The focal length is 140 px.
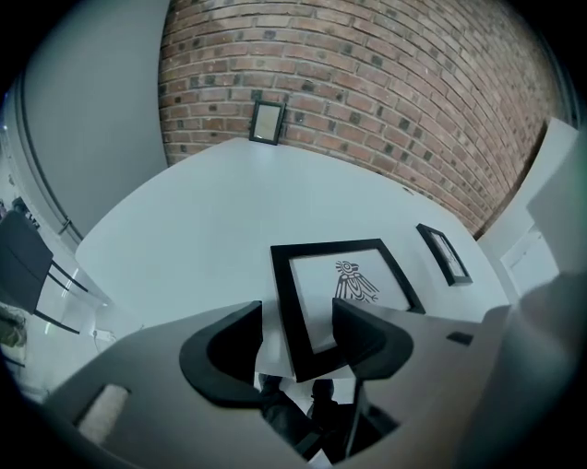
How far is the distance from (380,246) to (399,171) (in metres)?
0.565

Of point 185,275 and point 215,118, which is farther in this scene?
point 215,118

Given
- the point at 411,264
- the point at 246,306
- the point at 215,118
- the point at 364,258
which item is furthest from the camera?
the point at 215,118

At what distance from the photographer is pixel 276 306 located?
0.393ft

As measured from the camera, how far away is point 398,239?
21.6cm

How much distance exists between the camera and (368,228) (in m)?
0.216

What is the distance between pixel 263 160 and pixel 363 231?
0.295 m

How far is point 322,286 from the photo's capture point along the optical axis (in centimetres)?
13.3

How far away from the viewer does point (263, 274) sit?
13.3cm

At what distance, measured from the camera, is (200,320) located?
6.8 cm

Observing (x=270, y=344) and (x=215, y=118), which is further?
(x=215, y=118)

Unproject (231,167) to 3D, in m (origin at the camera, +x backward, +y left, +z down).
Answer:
(-0.278, 0.139, -0.150)

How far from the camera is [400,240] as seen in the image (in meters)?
0.215

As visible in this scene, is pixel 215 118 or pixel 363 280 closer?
pixel 363 280

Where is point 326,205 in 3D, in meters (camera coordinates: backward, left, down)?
(-0.239, -0.058, -0.052)

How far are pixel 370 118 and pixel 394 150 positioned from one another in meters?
0.169

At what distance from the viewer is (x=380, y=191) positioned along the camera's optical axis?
0.366 m

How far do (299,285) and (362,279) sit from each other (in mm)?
71

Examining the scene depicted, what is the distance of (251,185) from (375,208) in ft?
0.842

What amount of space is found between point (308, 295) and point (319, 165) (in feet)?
1.254

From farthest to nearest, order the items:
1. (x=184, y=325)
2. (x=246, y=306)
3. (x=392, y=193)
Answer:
(x=392, y=193) > (x=246, y=306) > (x=184, y=325)

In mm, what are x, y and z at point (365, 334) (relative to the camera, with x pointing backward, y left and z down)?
(-65, -41, 58)

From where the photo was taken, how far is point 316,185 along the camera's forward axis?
0.933 ft
